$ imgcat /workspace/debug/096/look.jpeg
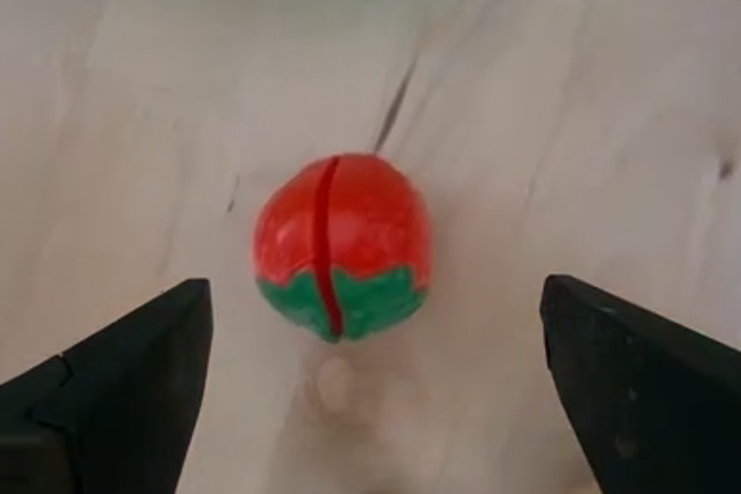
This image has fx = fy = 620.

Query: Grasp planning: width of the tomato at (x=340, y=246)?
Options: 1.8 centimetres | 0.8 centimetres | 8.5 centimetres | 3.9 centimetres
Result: 3.9 centimetres
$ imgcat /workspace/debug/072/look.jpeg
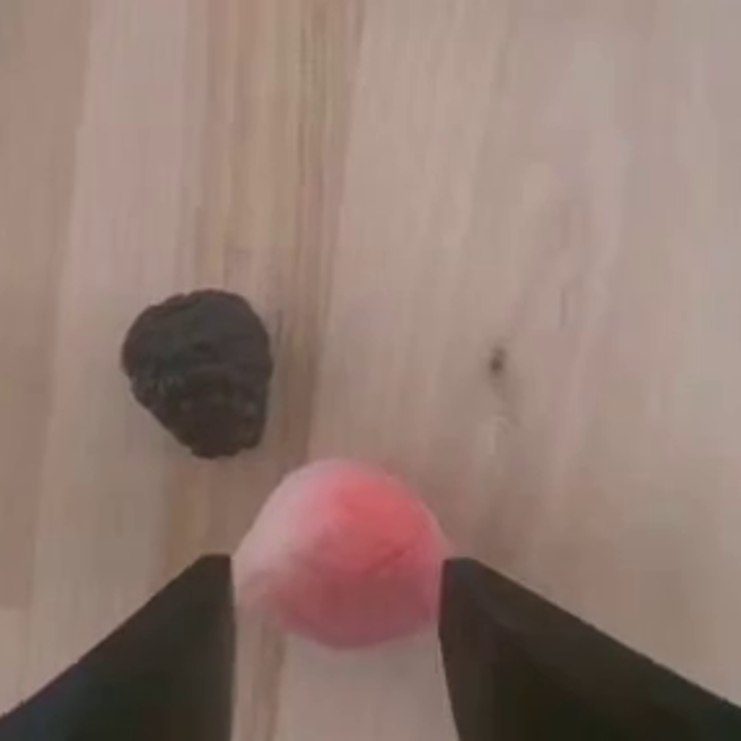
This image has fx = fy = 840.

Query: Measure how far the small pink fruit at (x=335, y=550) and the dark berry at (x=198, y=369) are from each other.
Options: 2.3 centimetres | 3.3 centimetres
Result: 3.3 centimetres
